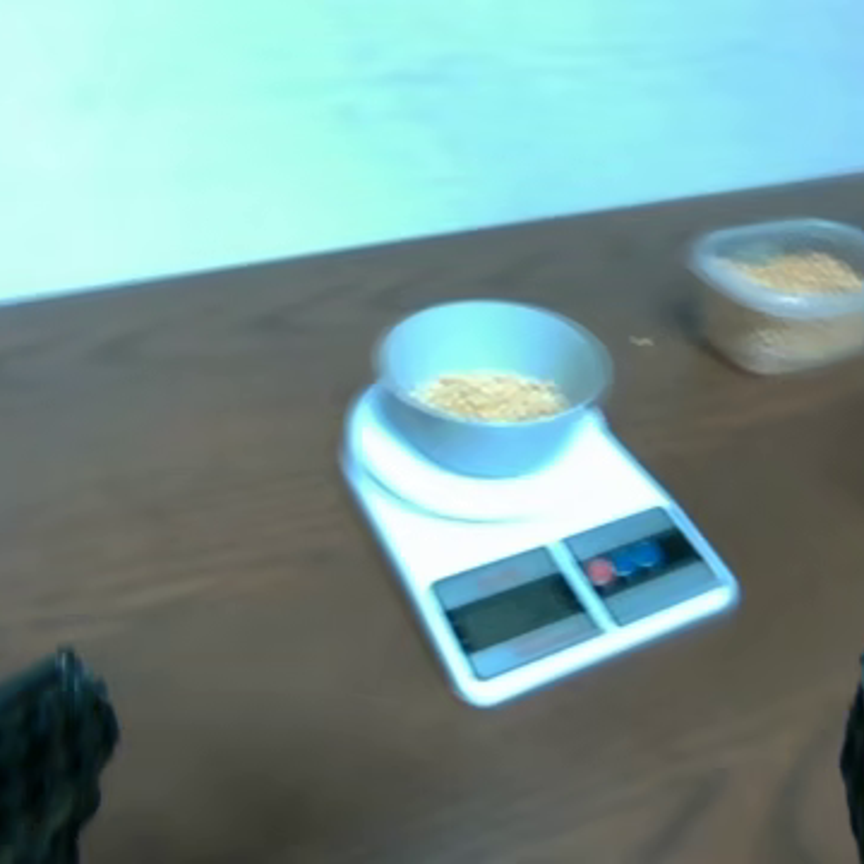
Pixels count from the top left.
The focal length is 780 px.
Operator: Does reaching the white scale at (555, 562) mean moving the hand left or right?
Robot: right
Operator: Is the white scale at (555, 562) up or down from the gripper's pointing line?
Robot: down
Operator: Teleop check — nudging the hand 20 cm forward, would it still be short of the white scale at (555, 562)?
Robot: yes
